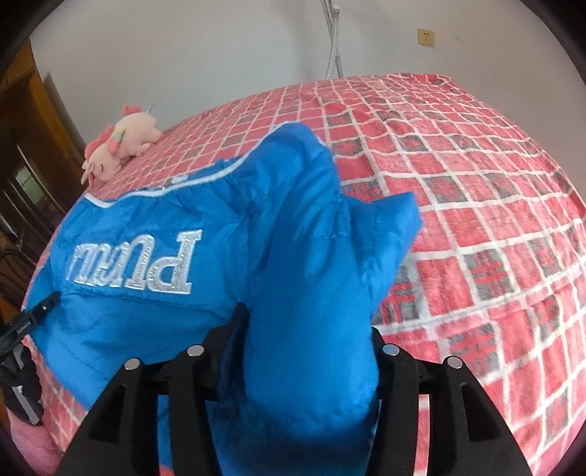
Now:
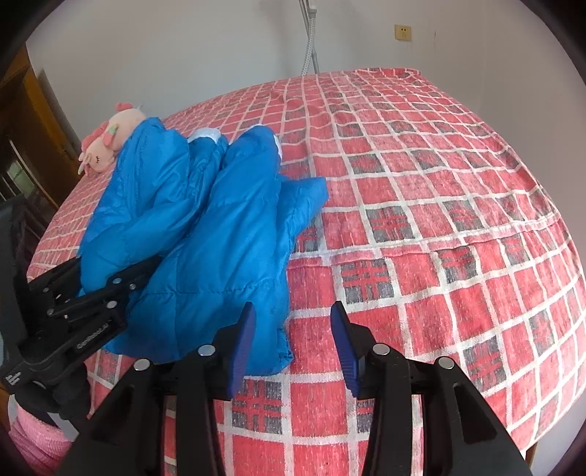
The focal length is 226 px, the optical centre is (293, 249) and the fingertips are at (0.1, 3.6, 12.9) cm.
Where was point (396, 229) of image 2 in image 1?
[497, 281]
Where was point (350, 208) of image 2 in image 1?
[446, 253]
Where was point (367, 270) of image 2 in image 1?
[476, 341]
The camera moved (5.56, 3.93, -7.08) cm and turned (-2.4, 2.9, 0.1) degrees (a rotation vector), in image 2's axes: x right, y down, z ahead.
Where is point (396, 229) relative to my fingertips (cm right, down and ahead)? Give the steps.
Match in image 1: (497, 281)
Lens distortion: too large to triangulate
Depth ~ 20.2 cm
Right of the camera ~ 10.0 cm
Down from the camera ~ -1.9 cm
From the fingertips = (right, down, depth) - fingertips = (10.0, -1.9, 20.2) - (0.1, 3.6, 12.9) = (9.9, -5.5, 7.3) cm
Between the fingers? no
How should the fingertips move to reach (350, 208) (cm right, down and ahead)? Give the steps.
Match in image 1: (446, 253)
Lens distortion: too large to triangulate
Depth ~ 22.7 cm
Right of the camera ~ 6.0 cm
Down from the camera ~ -4.2 cm
From the fingertips = (right, down, depth) - fingertips = (6.0, -4.2, 22.7) - (0.1, 3.6, 12.9) = (5.9, -7.8, 9.8) cm
Between the fingers? no
